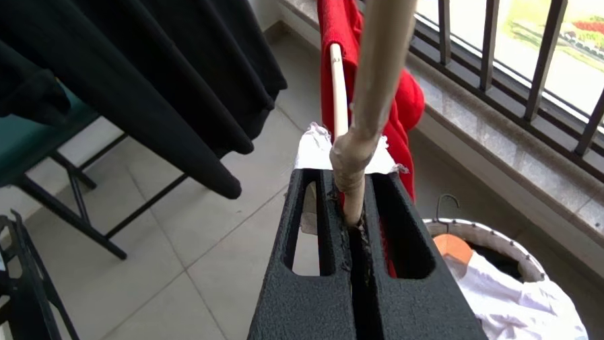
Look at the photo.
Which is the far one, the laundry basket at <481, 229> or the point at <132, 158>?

the point at <132, 158>

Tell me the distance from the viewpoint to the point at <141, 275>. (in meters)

1.48 m

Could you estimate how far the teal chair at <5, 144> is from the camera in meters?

1.05 m

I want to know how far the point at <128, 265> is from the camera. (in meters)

1.52 m

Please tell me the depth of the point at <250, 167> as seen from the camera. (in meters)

1.54 m

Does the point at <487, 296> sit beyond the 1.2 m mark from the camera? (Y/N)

N

